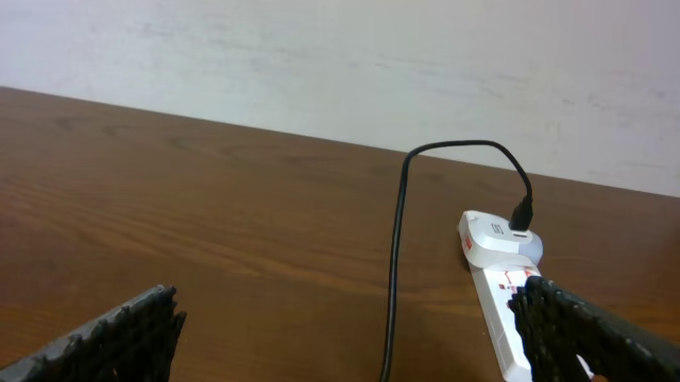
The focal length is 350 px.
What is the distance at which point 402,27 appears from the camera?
52.4 centimetres

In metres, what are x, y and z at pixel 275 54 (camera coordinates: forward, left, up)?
(0.566, 0.100, 0.222)

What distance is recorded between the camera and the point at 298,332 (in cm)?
28.1

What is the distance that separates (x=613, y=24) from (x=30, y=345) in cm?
75.9

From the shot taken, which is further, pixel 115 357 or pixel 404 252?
pixel 404 252

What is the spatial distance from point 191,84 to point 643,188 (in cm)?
82.2

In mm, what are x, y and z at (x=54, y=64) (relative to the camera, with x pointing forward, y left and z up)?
(621, 513, 228)

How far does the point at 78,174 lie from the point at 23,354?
0.914 feet

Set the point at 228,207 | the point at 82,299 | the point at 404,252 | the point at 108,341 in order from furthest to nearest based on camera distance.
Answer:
the point at 228,207, the point at 404,252, the point at 82,299, the point at 108,341

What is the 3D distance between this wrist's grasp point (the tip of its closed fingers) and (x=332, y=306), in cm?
22.4

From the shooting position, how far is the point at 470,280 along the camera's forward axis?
13.81 inches

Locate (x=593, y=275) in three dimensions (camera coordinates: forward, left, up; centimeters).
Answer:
(37.6, -28.2, -9.5)

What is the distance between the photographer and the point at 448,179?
0.54 meters

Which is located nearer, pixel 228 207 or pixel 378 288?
pixel 378 288

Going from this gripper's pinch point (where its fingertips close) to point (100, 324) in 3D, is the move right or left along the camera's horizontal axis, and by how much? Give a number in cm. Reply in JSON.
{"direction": "left", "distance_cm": 5.0}

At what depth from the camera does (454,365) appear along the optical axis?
0.27 meters

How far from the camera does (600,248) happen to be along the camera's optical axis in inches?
16.50

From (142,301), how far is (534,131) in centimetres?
64.0

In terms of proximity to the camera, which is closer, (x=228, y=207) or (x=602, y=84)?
(x=228, y=207)

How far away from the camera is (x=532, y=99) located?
55.6cm

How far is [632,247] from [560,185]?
154mm

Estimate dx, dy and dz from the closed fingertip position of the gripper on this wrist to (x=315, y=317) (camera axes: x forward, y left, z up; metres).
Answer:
(0.200, 0.018, -0.075)

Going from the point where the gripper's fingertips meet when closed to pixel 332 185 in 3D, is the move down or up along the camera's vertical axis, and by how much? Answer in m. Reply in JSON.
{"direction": "up", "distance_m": 0.041}

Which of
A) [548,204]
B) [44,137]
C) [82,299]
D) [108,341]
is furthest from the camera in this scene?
[44,137]

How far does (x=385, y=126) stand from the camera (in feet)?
1.99

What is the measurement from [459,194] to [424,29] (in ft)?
0.84

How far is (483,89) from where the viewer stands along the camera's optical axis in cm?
55.8
